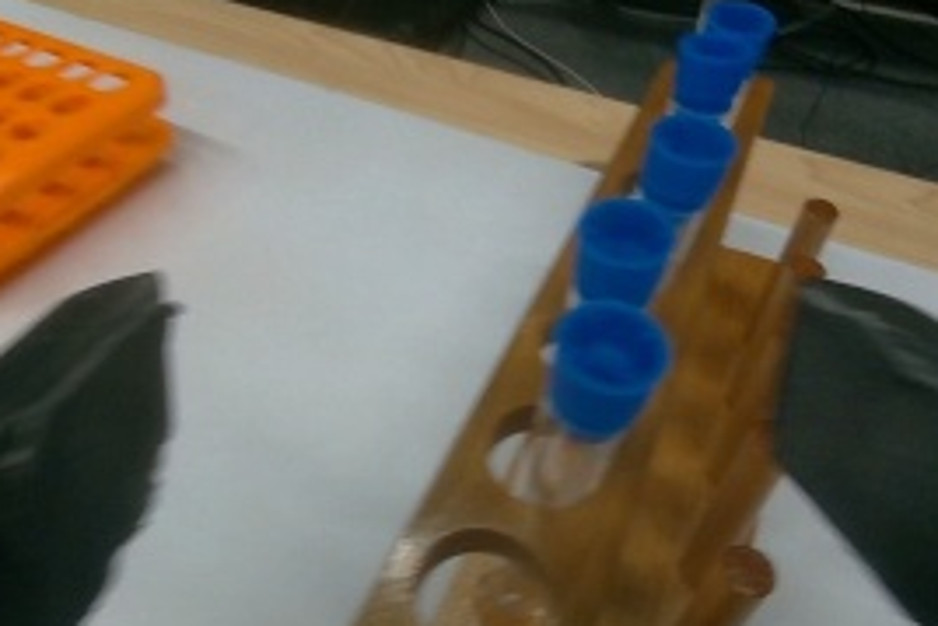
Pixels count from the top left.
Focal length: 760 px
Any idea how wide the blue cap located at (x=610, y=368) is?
1.6 cm

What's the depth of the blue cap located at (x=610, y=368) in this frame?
11.7 cm

